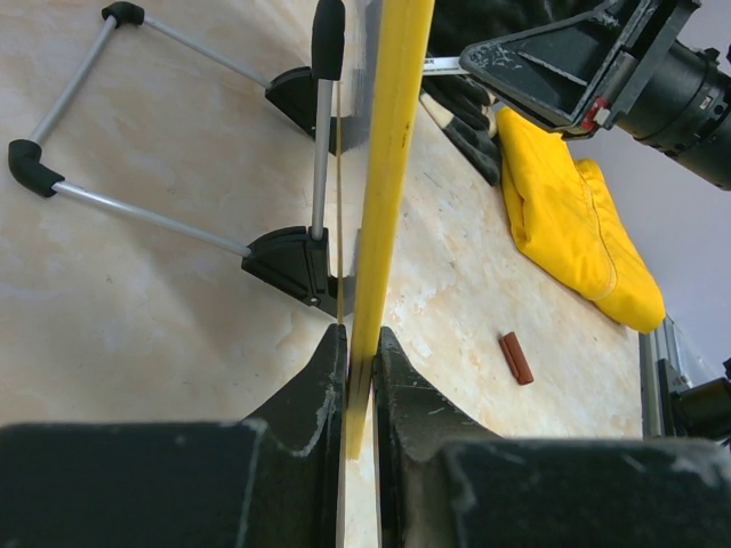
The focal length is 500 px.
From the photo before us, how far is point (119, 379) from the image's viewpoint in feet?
0.584

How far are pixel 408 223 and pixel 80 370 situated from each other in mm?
267

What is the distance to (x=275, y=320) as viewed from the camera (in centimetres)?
24.4

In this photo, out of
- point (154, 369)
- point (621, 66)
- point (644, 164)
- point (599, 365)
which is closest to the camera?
point (154, 369)

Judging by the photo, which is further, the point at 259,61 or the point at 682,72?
the point at 259,61

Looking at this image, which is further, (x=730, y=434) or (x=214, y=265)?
(x=730, y=434)

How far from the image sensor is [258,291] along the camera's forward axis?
24.6cm

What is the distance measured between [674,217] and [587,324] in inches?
14.35

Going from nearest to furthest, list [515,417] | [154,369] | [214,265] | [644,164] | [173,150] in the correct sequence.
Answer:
[154,369] → [214,265] → [173,150] → [515,417] → [644,164]

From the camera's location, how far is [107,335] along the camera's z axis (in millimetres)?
183

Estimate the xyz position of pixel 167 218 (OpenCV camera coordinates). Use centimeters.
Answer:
(-9.2, -2.6, 22.8)

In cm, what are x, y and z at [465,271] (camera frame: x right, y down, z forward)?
(8.3, -0.2, 41.4)

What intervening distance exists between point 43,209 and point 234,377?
0.332 ft

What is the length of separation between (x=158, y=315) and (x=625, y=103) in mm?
278

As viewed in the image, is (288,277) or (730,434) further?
(730,434)

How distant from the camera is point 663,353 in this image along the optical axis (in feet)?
2.281

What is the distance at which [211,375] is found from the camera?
204mm

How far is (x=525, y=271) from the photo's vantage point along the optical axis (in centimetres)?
50.7

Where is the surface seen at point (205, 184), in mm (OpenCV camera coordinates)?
(-84, -47, 258)

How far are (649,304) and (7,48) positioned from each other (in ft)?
2.091

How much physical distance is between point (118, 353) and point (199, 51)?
0.721 feet

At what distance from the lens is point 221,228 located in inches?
9.86

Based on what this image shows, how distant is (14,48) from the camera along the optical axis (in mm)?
221
